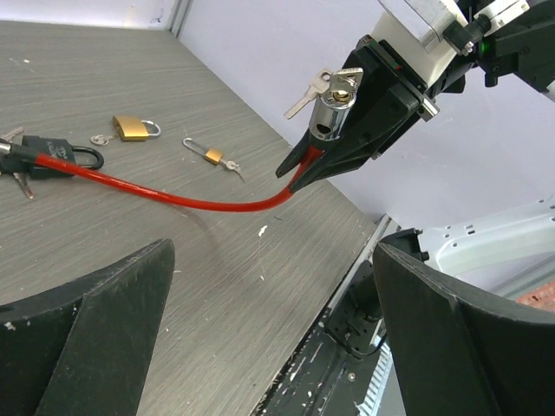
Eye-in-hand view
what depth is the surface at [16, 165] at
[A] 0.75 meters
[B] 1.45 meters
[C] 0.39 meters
[C]
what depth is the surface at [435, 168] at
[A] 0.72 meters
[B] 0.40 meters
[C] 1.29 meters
[A]
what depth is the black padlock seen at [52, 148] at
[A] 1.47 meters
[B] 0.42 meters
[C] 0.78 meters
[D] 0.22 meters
[B]
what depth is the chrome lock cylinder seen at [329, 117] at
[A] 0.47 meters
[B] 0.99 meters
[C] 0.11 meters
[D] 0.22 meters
[D]
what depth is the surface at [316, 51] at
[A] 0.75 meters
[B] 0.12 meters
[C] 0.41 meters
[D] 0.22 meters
[A]
